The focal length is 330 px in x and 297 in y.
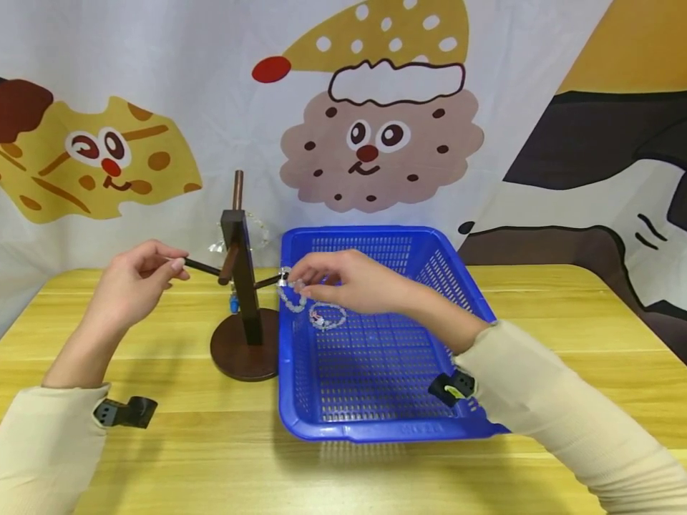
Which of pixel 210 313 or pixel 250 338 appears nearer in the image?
pixel 250 338

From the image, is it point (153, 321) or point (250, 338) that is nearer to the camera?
point (250, 338)

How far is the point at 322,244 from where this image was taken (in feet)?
1.863

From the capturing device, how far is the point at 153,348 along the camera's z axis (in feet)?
1.525

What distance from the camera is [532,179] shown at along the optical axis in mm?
511

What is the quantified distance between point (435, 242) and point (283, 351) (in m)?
0.328

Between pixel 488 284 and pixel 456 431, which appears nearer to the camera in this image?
pixel 456 431

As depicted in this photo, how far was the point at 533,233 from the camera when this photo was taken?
2.308 ft

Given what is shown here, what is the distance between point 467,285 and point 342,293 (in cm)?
24.6

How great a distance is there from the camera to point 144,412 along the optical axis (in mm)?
293

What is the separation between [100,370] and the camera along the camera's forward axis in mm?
257

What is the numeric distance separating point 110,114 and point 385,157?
343mm

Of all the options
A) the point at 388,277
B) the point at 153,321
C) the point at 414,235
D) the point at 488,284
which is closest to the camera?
the point at 388,277

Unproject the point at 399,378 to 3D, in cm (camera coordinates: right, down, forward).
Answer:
(7.5, 18.3, 46.9)

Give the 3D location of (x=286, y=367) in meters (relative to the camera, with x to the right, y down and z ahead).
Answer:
(-0.061, 0.129, 0.352)

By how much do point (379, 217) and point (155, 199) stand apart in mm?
344

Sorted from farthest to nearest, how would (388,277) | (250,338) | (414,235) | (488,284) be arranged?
(488,284)
(414,235)
(250,338)
(388,277)

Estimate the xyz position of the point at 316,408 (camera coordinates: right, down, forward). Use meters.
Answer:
(-0.034, 0.207, 0.416)

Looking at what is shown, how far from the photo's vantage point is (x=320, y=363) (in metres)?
0.471

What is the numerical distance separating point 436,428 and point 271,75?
425 millimetres

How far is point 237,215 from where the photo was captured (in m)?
0.307

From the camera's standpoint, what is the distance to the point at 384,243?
1.910 feet

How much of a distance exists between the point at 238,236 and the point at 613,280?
0.684m
